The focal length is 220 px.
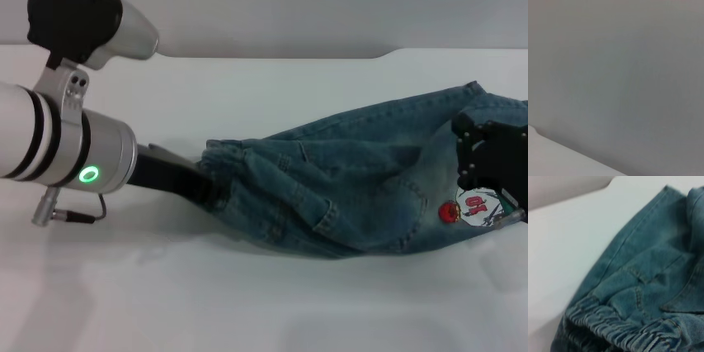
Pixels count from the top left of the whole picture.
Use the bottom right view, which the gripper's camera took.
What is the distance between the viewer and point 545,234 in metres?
0.314

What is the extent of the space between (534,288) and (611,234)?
0.138 metres

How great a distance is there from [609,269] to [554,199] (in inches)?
5.93

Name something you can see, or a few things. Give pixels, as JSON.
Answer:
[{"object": "ruched elastic", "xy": [615, 326]}]

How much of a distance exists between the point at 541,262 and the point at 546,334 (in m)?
0.093

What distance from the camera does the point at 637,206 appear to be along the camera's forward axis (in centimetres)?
38.6

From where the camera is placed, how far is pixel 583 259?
0.306 meters

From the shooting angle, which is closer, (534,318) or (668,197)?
(534,318)

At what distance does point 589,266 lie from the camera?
11.92 inches

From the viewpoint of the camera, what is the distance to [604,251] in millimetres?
317

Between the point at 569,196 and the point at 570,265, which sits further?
the point at 569,196

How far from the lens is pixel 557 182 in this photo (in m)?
0.374

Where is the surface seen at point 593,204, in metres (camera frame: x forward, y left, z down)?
(0.366, 0.036, -0.098)

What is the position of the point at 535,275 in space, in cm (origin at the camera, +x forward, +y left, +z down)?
(27.8, 10.1, 1.5)

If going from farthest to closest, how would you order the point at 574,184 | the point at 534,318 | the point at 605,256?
the point at 574,184, the point at 605,256, the point at 534,318

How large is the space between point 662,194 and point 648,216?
0.234 ft

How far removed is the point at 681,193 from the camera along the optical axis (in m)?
0.418

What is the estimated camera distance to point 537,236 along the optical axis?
12.18 inches
